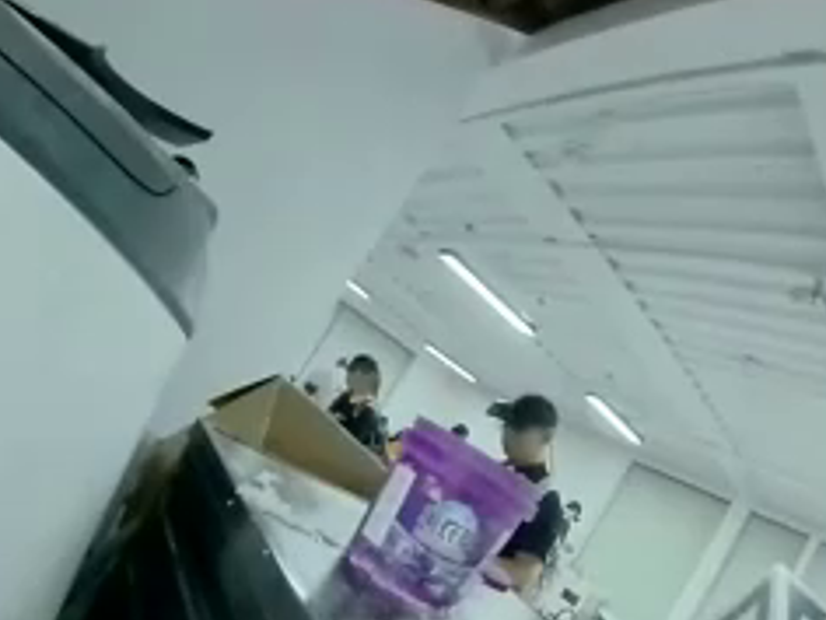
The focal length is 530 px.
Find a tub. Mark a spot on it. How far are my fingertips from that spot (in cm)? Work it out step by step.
Where the fingertips would meet: pixel (414, 608), depth ≈ 11.0 cm
Tub: pixel (446, 520), depth ≈ 49.5 cm
Forward = object depth - fingertip depth = 49.5 - 11.0 = 38.5 cm
Right of the fingertips ≈ 5.8 cm
Down from the fingertips ≈ 9.6 cm
Straight-line distance = √(forward² + right² + down²) = √(38.5² + 5.8² + 9.6²) = 40.1 cm
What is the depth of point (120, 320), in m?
0.296
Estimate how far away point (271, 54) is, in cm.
142.3
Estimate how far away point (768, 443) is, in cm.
389.6
